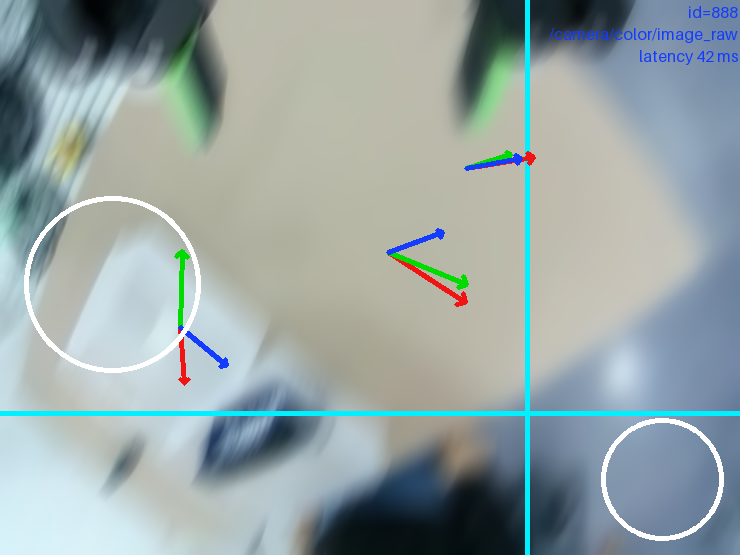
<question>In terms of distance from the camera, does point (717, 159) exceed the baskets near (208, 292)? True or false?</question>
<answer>True.</answer>
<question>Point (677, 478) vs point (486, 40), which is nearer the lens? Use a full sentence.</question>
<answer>From the camera's viewpoint, the closer of point (677, 478) and point (486, 40) is point (486, 40).</answer>
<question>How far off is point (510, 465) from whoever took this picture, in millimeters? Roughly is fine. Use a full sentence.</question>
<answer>Point (510, 465) lies at roughly 1797 mm from the camera.</answer>
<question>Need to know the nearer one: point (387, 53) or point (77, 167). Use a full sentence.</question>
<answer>Between point (77, 167) and point (387, 53), the nearer to the camera turns out to be point (387, 53).</answer>
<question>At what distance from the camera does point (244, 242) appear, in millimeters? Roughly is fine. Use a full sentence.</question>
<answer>Point (244, 242) lies at roughly 500 mm from the camera.</answer>
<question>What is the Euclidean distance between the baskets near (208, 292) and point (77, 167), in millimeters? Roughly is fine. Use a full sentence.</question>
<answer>The direct distance between the baskets near (208, 292) and point (77, 167) works out to 419 mm.</answer>
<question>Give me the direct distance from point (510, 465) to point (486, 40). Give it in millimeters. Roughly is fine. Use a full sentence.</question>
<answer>A string stretched from point (510, 465) to point (486, 40) would measure 1999 mm.</answer>
